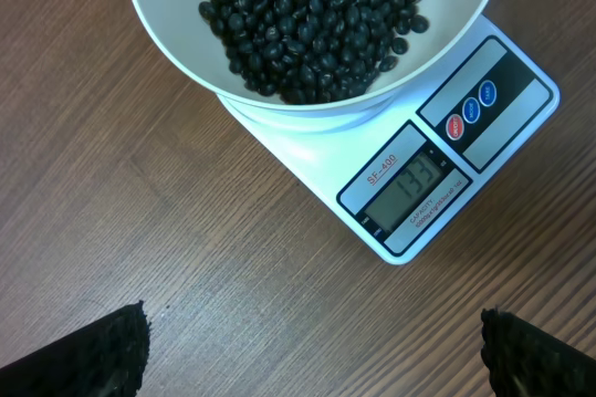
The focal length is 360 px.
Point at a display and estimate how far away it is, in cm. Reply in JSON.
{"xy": [409, 187], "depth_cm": 22.3}
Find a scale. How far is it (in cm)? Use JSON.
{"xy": [395, 169], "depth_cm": 22.3}
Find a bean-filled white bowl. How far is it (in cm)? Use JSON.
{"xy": [184, 38], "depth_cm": 18.0}
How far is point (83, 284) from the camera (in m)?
0.262
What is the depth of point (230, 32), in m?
0.207
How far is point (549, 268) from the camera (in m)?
0.230
